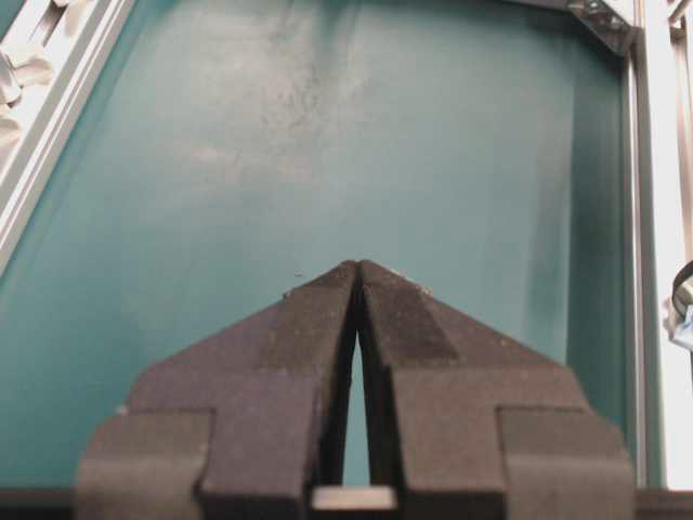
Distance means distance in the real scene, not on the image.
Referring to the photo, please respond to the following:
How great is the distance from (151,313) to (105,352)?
2.1 centimetres

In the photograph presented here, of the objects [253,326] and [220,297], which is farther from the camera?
[220,297]

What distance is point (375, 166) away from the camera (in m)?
0.297

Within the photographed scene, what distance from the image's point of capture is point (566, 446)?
69 mm

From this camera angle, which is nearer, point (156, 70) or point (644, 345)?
point (644, 345)

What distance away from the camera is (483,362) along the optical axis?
0.084 meters

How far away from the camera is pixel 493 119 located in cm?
31.4

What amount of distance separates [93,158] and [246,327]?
21.4 cm

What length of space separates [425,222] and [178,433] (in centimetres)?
22.3

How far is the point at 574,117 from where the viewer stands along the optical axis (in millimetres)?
318

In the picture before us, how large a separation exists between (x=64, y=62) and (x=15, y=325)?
107 mm

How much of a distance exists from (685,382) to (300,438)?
0.688 ft

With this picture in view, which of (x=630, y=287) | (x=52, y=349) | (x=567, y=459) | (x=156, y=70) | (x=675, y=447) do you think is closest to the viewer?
(x=567, y=459)

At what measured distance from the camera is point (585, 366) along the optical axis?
10.13 inches

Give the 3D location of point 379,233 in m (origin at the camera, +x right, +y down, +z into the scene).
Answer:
(0.018, -0.009, 0.281)

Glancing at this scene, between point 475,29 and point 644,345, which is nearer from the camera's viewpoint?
point 644,345

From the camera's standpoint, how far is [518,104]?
1.048ft

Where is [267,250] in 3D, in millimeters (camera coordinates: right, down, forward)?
(-26, -2, 273)

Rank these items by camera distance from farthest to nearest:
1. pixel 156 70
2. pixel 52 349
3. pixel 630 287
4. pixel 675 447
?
pixel 156 70
pixel 630 287
pixel 52 349
pixel 675 447

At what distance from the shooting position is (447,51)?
33.3 cm

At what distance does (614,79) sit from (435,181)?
0.113 metres

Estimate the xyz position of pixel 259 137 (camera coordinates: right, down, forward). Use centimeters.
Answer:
(-3.3, -5.2, 30.1)

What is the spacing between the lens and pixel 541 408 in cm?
7.4
